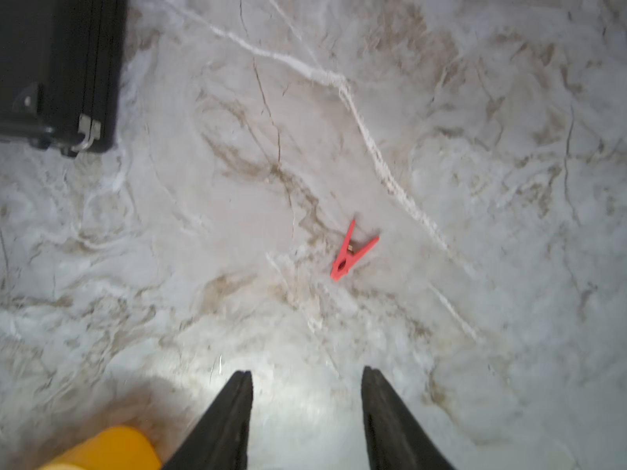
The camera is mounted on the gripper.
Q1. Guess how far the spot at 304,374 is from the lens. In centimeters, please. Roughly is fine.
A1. Around 26 cm.

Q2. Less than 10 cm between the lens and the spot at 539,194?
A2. no

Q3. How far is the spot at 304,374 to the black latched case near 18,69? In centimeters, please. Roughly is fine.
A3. I get 36 cm.

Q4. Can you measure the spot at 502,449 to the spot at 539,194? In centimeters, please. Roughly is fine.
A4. Around 22 cm.

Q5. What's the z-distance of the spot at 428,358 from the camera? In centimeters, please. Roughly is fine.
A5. Approximately 25 cm.

